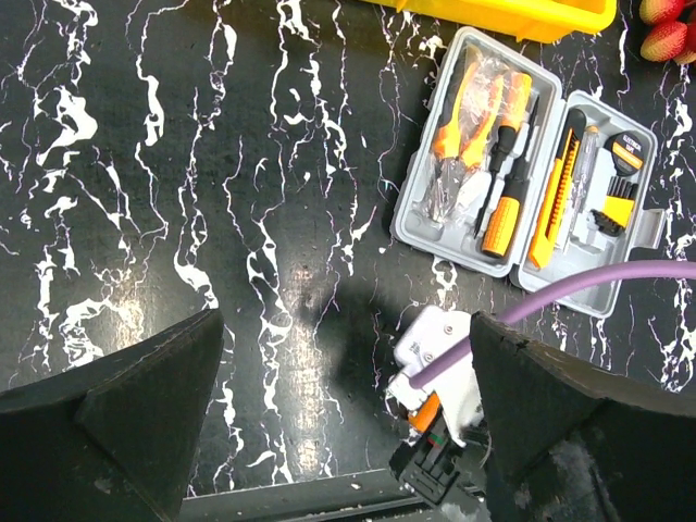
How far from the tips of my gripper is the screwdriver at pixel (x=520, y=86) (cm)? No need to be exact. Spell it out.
Thirty-three centimetres.
